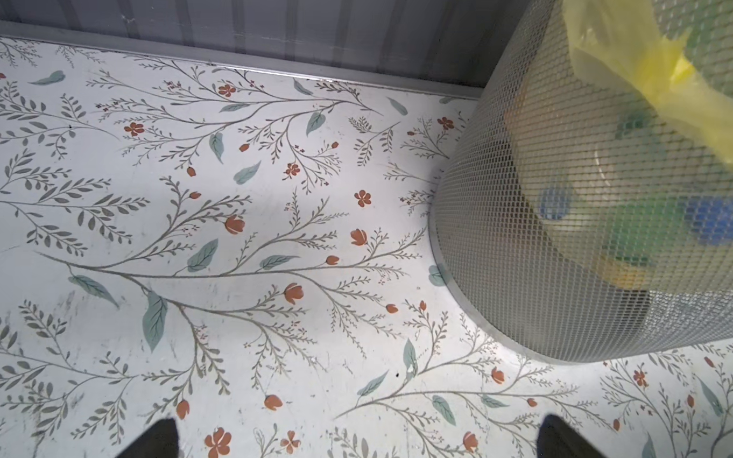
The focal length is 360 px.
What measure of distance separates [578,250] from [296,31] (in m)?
0.356

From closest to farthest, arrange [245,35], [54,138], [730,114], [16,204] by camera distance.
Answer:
1. [730,114]
2. [16,204]
3. [54,138]
4. [245,35]

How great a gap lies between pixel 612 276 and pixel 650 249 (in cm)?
3.0

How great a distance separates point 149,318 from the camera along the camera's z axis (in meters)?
0.250

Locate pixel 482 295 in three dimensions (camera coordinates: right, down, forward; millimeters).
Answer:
(88, 48, 278)

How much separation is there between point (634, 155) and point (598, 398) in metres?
0.219

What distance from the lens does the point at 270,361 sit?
10.07 inches

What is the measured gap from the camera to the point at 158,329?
0.248 meters

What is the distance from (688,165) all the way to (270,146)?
298mm

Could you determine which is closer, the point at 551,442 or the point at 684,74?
the point at 551,442

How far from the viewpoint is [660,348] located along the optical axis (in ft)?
0.806

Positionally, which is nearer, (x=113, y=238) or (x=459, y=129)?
(x=113, y=238)

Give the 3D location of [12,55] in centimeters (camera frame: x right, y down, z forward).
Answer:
(-32.4, -14.8, 32.0)

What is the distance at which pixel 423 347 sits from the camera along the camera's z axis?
0.944 feet

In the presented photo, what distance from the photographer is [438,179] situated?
371 mm

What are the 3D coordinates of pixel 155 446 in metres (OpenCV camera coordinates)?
(-0.049, 0.048, 0.083)

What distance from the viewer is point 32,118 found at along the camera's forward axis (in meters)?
0.298

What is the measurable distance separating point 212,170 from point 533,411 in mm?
323

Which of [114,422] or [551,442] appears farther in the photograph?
[114,422]

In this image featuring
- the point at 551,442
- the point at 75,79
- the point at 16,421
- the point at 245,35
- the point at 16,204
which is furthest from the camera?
the point at 245,35

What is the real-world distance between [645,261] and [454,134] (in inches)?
9.78

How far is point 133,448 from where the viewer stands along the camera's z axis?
0.079 m

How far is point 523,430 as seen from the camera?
0.904 feet
